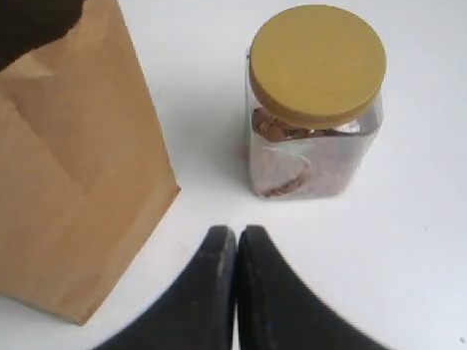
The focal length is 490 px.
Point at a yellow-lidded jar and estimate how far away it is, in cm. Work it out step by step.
Location: (315, 69)
Opposite edges: (247, 101), (380, 101)
Size in pixels = 380 - 247 = 133 px
Actual size ~ 9.2 cm
Depth = focal length * actual size / size in pixels = 490 * 9.2 / 133 = 33.9 cm
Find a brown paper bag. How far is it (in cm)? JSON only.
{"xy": [43, 179], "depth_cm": 25.6}
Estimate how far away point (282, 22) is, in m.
0.351
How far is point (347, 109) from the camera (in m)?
0.319
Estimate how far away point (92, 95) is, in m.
0.252
